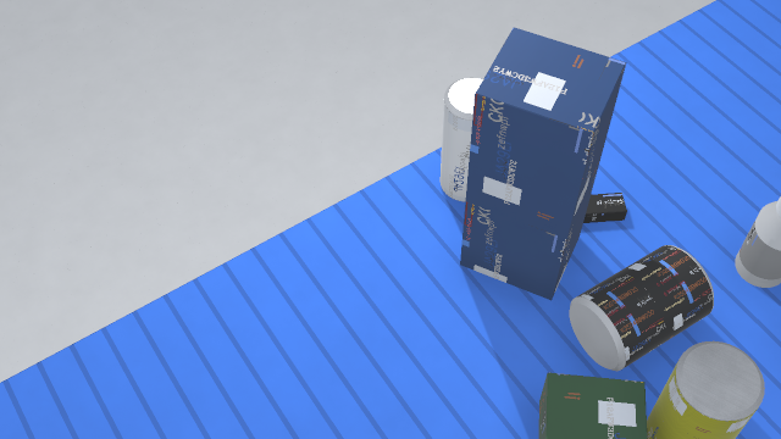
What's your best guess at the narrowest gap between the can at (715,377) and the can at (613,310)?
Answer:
Roughly 4 centimeters.
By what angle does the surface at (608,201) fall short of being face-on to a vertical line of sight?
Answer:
Roughly 0°.
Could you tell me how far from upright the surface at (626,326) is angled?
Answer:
Roughly 60°.
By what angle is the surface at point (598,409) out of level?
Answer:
Roughly 0°.
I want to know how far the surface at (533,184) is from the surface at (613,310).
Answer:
Roughly 13 centimeters.
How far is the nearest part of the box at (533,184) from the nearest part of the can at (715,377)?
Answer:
Roughly 14 centimeters.
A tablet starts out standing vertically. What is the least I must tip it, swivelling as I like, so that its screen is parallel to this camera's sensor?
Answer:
Roughly 55°.
